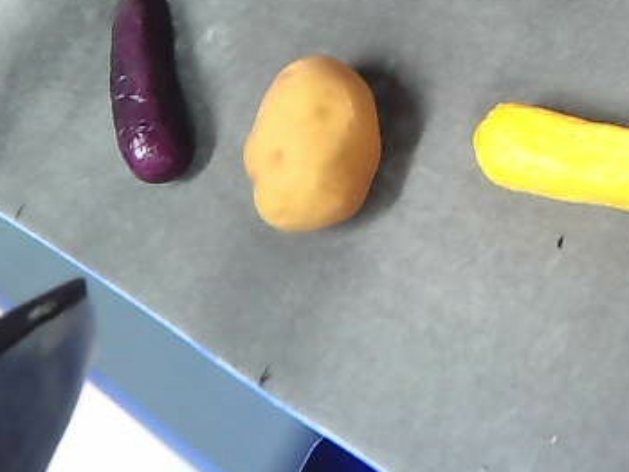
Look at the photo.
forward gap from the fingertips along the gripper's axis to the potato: 9.3 inches
